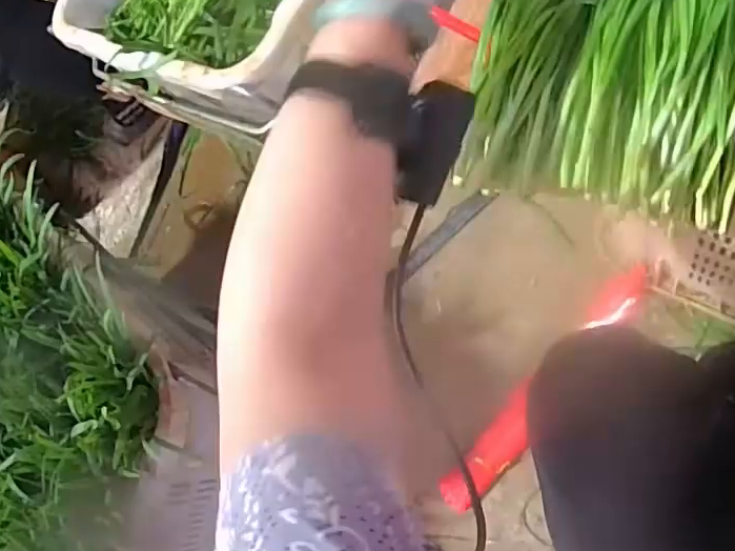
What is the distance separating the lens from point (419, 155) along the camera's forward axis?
349mm

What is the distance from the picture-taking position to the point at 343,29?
0.31 m

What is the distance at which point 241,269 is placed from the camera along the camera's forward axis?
0.980 ft

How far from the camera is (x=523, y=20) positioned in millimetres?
418

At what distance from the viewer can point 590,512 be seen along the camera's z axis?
0.45 meters

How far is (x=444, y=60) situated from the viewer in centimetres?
51.5

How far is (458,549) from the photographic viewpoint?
796mm

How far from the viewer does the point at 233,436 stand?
0.27 metres
